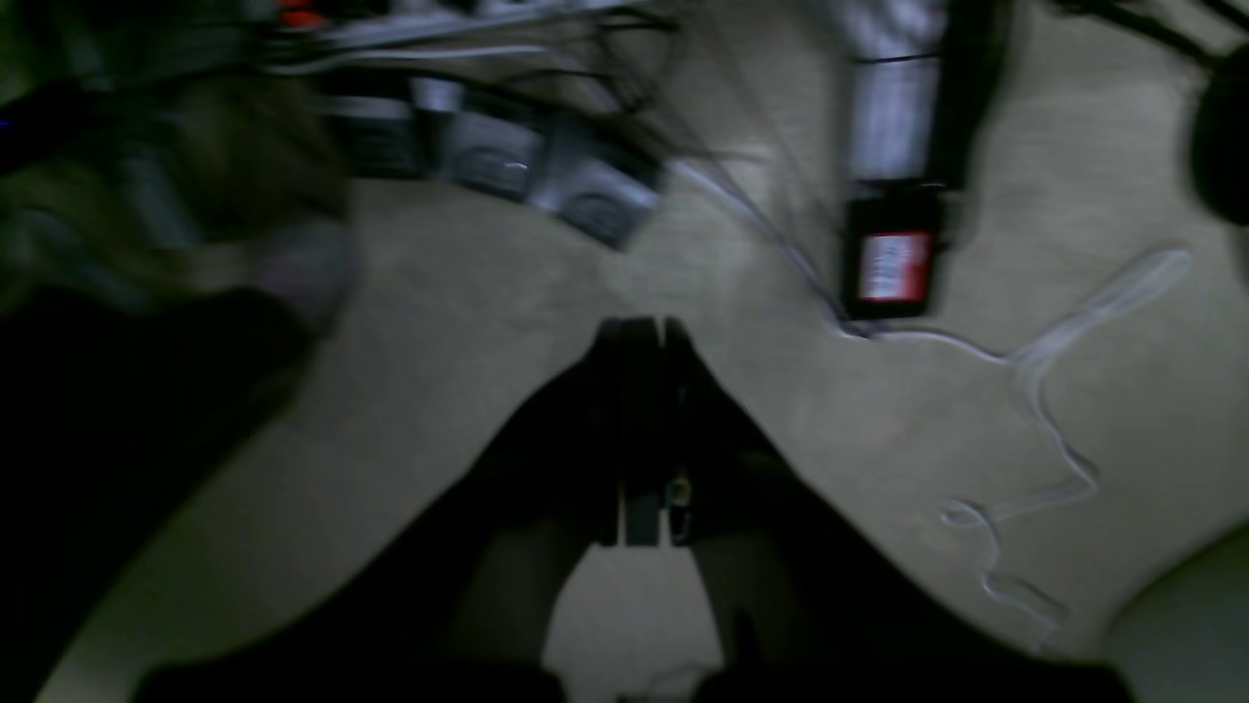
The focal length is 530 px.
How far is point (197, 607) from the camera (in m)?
1.22
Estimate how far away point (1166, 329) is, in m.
0.66
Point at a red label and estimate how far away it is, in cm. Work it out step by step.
Pixel: (895, 252)
Opposite edges: (892, 301), (896, 234)
Size in the image = √((896 - 892)² + (301 - 234)²) = 67 px
Actual size ≈ 7.1 cm
Depth = focal length · actual size / size in the image = 530 · 7.1 / 67 = 56.2 cm
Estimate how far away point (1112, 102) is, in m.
0.54
